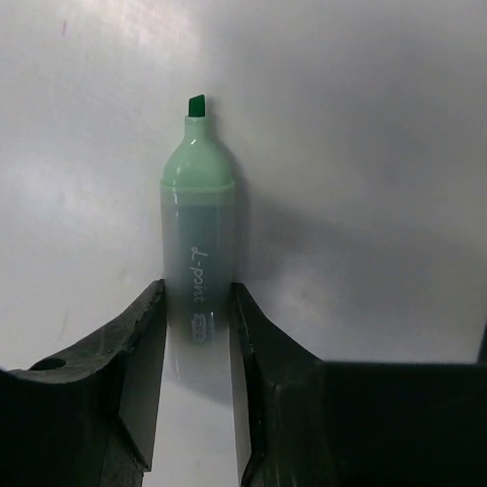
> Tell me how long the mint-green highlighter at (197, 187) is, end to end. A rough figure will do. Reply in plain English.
around 8 cm
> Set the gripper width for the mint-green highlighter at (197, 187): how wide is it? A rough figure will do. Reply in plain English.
That'd be about 2 cm.
